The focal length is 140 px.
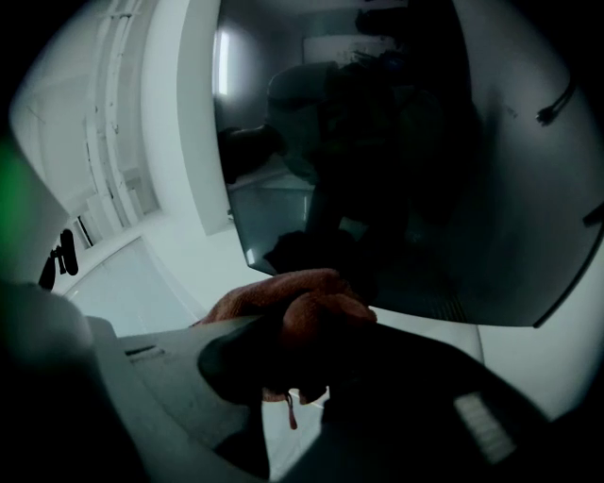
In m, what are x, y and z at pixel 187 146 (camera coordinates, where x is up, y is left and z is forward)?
(0.368, 0.453, 0.404)

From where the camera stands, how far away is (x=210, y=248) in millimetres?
523

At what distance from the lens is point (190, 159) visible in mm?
435

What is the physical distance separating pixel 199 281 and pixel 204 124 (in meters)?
0.619

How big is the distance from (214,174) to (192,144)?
0.162 metres

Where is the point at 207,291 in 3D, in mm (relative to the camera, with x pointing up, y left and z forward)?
(-151, 281, 357)

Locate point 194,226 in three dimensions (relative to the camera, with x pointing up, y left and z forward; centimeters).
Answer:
(7.0, 55.9, 63.0)

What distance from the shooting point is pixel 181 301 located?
0.337 metres

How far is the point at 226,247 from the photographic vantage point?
0.527 m

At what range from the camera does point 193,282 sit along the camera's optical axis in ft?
1.256

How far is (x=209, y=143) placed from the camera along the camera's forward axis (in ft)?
1.562

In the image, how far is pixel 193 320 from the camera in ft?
0.994

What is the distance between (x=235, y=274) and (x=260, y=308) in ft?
1.230

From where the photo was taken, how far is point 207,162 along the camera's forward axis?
500 mm

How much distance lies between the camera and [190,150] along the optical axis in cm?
42.0
